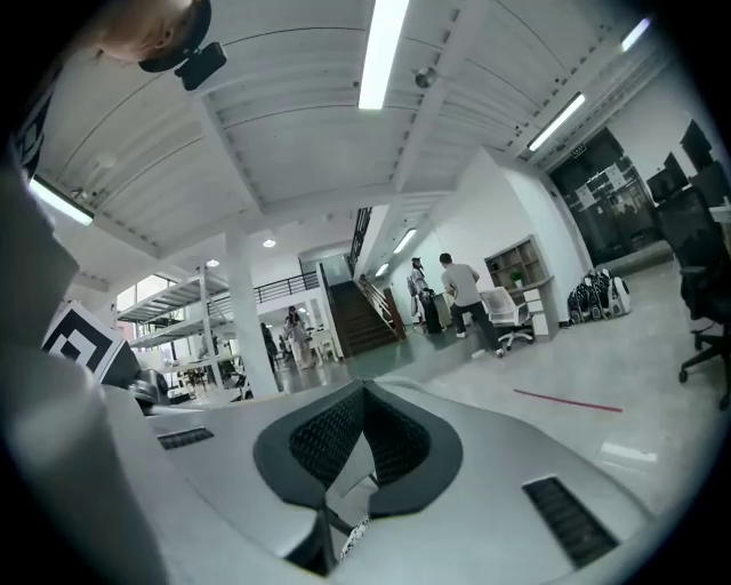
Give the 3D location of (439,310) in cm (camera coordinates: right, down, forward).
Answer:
(151.0, 36.7, 338.3)

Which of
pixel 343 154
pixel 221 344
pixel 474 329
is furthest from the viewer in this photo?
pixel 474 329

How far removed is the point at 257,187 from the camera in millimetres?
1659

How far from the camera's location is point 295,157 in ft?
4.834

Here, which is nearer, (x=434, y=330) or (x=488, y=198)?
(x=488, y=198)

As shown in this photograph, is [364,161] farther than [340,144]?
Yes

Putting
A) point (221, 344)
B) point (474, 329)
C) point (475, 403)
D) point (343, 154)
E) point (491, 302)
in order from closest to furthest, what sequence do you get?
point (475, 403), point (221, 344), point (343, 154), point (491, 302), point (474, 329)

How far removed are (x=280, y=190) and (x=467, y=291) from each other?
2639 millimetres

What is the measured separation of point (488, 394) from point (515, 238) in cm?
198.6

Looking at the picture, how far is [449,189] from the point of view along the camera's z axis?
8.250ft

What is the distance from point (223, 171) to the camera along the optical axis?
1.258 m

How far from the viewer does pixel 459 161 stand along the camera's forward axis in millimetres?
2089

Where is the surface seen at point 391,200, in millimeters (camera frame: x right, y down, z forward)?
(381, -1385, 2401)

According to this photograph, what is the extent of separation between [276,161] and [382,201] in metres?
1.493

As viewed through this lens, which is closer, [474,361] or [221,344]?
[221,344]

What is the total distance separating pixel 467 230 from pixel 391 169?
63.48 inches

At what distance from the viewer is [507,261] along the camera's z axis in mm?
2003

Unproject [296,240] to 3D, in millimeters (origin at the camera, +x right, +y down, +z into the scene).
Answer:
(-2859, -2140, 6655)

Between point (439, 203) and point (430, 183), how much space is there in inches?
29.55

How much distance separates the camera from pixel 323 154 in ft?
5.133

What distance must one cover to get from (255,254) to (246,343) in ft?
20.364

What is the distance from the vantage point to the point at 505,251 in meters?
1.998

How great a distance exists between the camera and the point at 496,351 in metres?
1.747
